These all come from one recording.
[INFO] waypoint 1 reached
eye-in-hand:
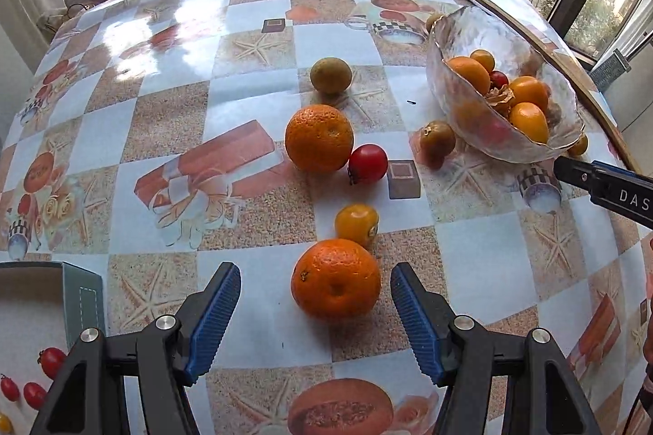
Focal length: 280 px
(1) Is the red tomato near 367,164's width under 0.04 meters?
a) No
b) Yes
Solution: b)
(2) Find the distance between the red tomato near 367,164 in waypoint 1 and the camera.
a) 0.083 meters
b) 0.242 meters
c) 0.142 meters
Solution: c)
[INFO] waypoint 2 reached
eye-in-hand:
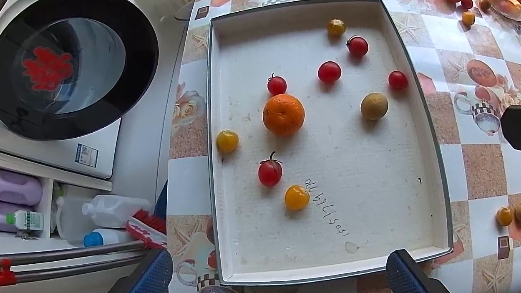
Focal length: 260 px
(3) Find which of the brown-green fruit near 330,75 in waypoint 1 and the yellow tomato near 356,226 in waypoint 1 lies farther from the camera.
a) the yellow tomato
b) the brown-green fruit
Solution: b)
